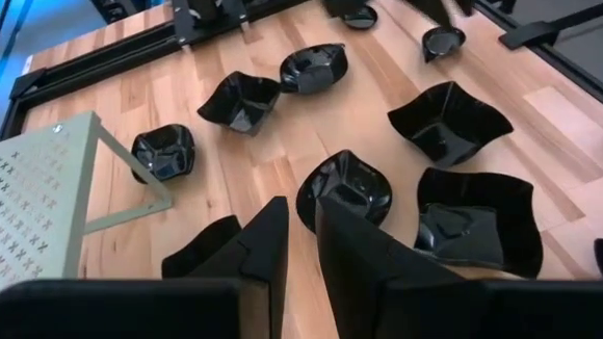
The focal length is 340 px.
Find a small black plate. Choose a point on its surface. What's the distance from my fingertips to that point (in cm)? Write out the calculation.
Where the fingertips would meet: pixel (303, 214), depth ~ 11.0 cm
Small black plate: pixel (313, 69), depth ~ 44.7 cm
Forward = object depth - fingertip depth = 44.7 - 11.0 = 33.7 cm
Right of the fingertips ~ 4.4 cm
Down from the fingertips ~ -13.3 cm
Distance = sqrt(forward**2 + right**2 + down**2) = sqrt(33.7**2 + 4.4**2 + (-13.3)**2) = 36.5 cm
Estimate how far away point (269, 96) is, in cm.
43.4
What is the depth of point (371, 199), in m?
0.317
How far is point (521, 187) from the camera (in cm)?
27.7
